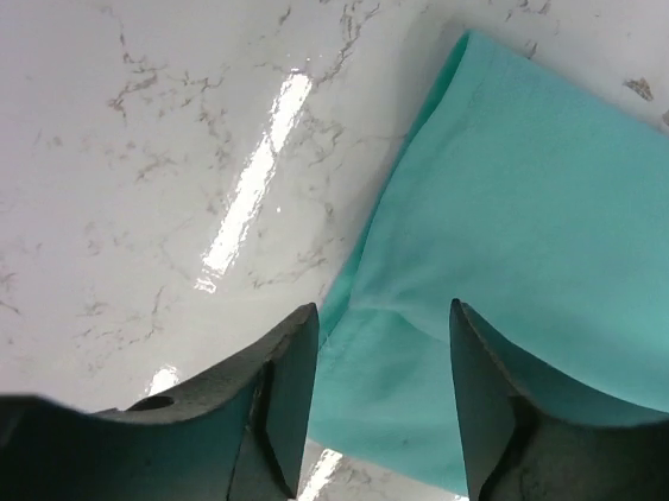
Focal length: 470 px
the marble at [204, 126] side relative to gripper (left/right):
left
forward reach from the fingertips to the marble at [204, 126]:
84 mm
